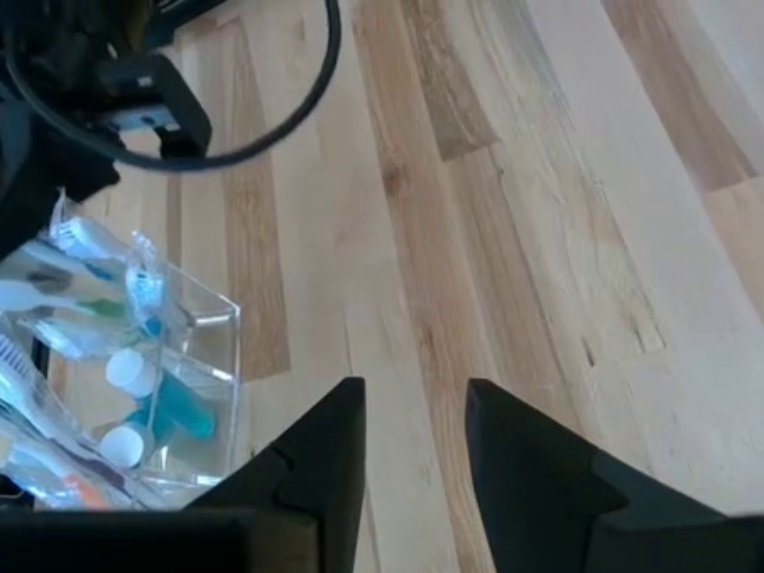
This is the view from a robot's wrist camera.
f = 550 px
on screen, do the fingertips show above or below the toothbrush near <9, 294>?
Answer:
below
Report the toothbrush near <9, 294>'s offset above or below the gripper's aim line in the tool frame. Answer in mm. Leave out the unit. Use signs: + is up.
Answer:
-23
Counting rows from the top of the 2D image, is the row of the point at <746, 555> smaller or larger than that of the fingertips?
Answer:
larger
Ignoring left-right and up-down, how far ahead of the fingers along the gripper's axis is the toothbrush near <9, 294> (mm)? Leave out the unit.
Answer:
127
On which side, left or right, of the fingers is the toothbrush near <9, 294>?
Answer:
left
